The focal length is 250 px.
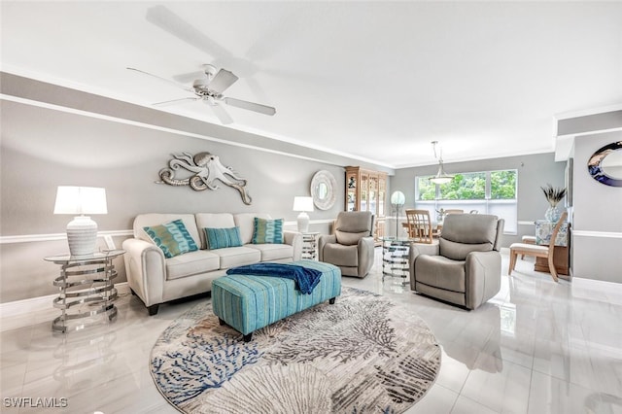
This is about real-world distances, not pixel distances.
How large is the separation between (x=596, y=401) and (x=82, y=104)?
5073mm

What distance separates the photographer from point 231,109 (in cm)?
364

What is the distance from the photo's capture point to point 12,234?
8.48 ft

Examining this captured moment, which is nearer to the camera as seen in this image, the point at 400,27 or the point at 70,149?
the point at 400,27

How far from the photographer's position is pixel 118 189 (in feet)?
10.6

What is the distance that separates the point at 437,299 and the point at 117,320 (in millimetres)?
3464

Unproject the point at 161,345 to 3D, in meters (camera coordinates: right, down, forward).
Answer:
(-1.20, 1.11, 2.04)

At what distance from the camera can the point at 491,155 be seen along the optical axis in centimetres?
632

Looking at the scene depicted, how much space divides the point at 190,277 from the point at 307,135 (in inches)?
128

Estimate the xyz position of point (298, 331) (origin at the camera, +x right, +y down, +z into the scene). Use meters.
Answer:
(-0.11, 1.10, 2.24)

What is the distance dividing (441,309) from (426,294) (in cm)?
39

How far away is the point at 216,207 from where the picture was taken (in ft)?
13.8

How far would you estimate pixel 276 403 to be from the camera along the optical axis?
4.64 ft

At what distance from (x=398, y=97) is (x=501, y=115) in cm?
178

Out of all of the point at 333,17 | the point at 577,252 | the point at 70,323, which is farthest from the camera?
the point at 577,252

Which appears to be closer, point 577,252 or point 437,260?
point 437,260

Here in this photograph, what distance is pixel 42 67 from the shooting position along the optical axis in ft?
8.43

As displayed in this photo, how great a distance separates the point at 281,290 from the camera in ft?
7.50

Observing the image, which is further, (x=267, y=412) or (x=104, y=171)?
(x=104, y=171)

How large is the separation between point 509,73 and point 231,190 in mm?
4001

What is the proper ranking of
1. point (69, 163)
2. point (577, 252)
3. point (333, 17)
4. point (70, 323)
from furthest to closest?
1. point (577, 252)
2. point (69, 163)
3. point (70, 323)
4. point (333, 17)

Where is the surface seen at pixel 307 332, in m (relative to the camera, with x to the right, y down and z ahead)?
(-0.03, 1.10, 2.22)

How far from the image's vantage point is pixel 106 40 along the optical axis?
84.3 inches
